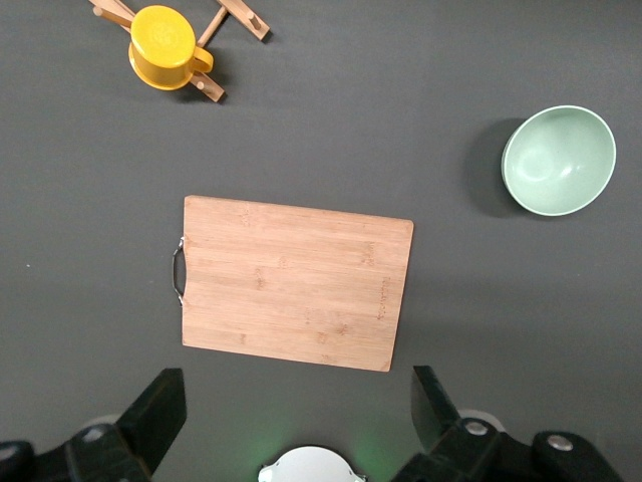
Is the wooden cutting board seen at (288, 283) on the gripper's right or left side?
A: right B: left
B
